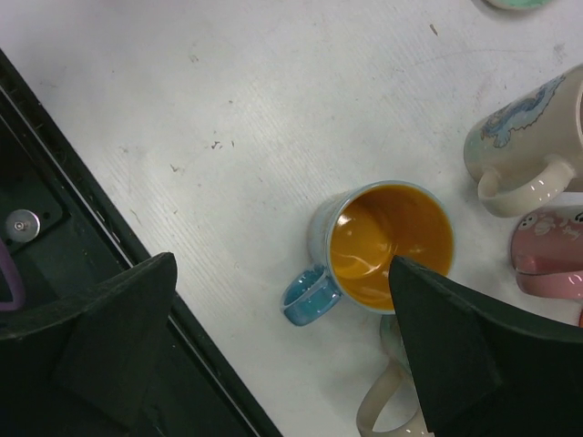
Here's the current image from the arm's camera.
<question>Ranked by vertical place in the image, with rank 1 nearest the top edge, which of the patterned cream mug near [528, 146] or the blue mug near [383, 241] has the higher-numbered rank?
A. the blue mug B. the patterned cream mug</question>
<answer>A</answer>
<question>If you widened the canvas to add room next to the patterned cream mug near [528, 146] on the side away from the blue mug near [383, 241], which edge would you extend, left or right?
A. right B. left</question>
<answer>A</answer>
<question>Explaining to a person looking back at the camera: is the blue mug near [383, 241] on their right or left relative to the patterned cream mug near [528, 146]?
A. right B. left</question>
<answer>A</answer>
